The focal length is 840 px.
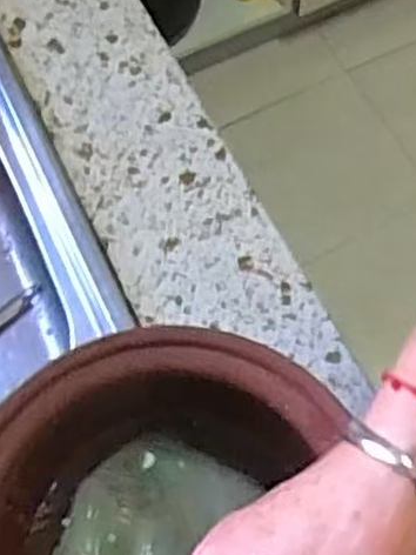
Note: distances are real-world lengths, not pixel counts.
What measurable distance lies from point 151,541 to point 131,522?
14mm

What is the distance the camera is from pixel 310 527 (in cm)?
29.6

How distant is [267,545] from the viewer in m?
0.302

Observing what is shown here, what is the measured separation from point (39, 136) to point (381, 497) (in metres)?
0.381

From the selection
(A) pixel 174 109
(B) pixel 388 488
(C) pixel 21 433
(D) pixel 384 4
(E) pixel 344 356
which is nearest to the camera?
(B) pixel 388 488

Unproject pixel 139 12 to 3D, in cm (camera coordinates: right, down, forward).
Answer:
(-5.3, -20.2, 62.5)

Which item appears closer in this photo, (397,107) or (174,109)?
(174,109)

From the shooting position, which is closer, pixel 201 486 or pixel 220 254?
pixel 201 486

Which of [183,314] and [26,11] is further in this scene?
[26,11]

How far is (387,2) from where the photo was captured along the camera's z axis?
4.960ft

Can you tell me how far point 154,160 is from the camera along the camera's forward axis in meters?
0.579

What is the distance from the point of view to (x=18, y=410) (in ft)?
1.282

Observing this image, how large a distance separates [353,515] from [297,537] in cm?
2.1

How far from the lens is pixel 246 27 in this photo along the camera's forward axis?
4.838 feet

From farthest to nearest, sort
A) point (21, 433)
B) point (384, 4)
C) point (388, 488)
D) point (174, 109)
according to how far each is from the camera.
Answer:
point (384, 4) > point (174, 109) > point (21, 433) > point (388, 488)

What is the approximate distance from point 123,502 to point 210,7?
1.131 m

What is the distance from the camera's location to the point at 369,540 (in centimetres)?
29.0

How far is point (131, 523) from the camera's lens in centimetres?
44.8

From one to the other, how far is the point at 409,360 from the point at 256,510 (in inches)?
3.04

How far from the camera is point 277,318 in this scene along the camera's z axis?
53.6cm

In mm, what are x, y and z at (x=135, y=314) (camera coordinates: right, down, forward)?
(-46, 23, 542)

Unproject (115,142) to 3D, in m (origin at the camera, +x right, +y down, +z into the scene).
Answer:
(-0.065, -0.095, 0.584)
